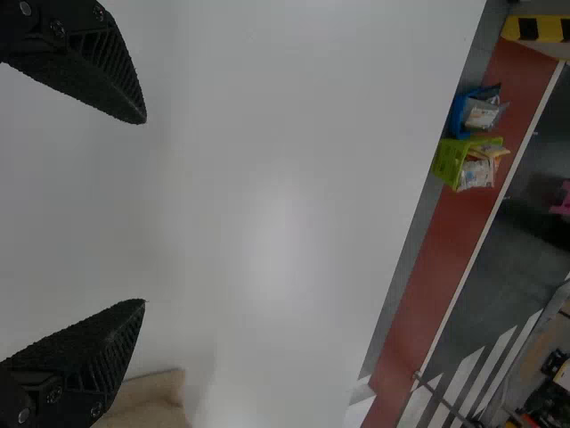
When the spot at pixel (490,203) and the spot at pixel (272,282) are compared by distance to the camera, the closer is the spot at pixel (272,282).
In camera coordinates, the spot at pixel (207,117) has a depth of 27.1 centimeters.
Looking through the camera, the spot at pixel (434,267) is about 260.5 centimeters away.
